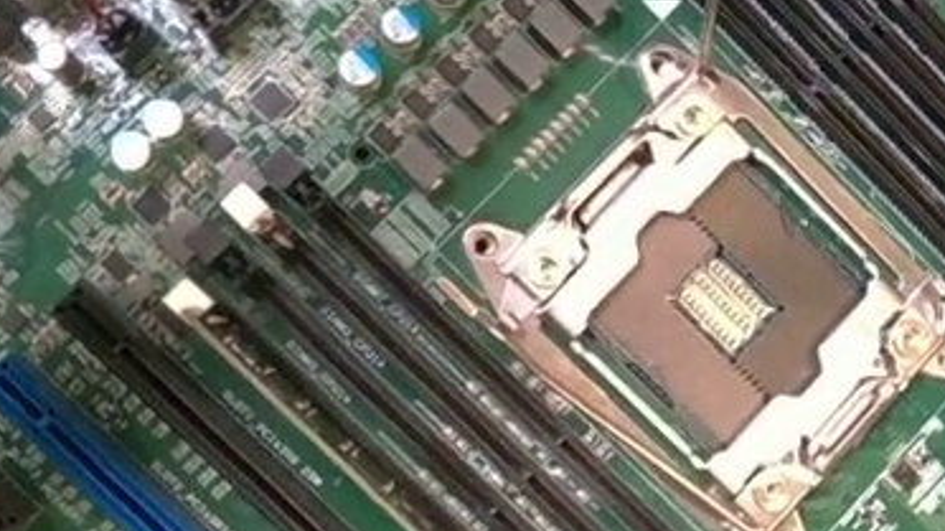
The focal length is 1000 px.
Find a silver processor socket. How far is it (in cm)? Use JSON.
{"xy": [717, 306], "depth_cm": 22.4}
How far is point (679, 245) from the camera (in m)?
0.222
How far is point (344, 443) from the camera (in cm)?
21.3
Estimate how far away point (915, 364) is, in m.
0.224
